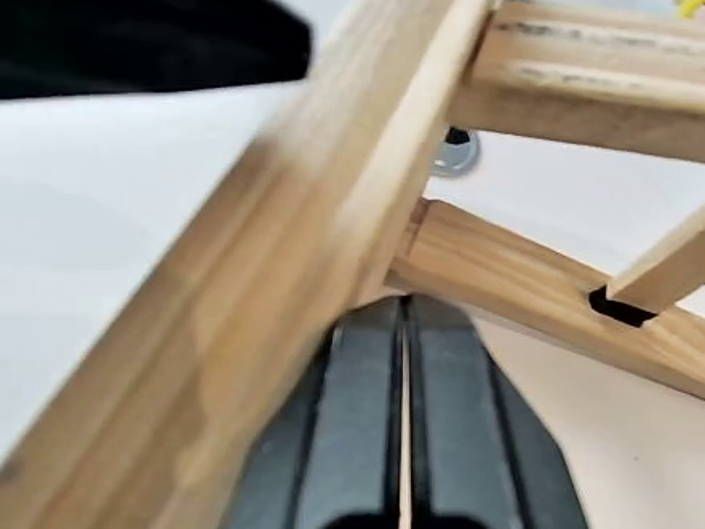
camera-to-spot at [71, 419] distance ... 7 cm
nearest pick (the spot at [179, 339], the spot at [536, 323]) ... the spot at [179, 339]
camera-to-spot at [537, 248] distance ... 22 cm
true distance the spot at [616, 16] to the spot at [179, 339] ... 12 cm
